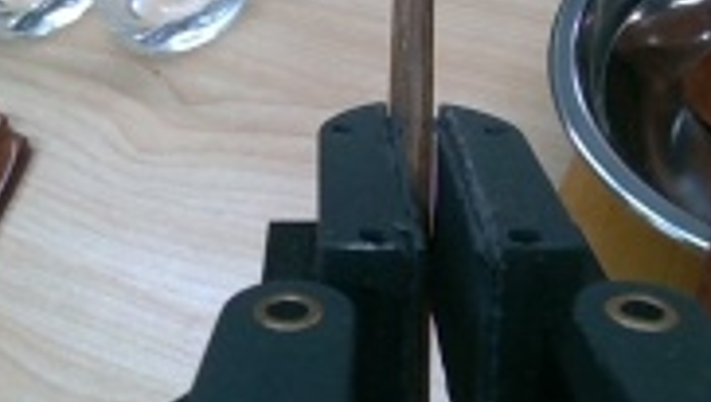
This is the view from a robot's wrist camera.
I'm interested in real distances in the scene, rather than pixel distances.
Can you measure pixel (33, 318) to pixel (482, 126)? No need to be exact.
0.23 metres.
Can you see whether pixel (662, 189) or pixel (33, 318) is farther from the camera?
Pixel (33, 318).
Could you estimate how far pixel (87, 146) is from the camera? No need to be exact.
0.32 metres.
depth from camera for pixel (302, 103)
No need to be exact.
0.31 metres.
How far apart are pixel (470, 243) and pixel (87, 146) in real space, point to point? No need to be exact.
0.26 metres.
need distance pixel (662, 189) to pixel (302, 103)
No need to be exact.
0.13 metres.
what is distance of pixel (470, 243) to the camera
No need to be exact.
0.08 metres.
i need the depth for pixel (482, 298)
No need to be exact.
0.08 metres.
